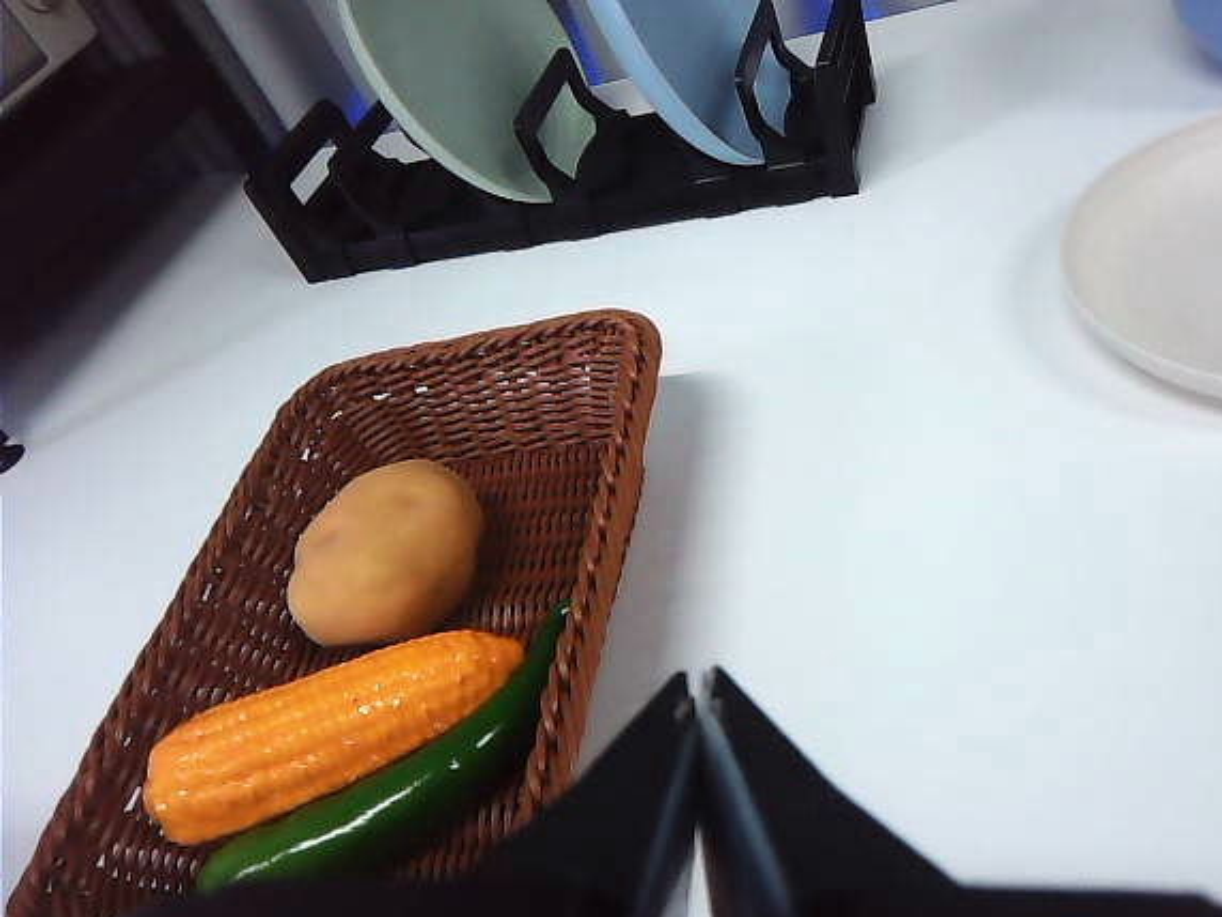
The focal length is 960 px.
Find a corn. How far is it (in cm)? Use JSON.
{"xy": [291, 742], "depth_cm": 33.2}
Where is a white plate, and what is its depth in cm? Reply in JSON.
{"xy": [1218, 246], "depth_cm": 43.1}
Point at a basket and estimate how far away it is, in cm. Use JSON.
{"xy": [535, 407], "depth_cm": 46.1}
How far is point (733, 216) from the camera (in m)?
0.588
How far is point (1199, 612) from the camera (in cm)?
32.5
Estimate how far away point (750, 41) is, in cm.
55.7
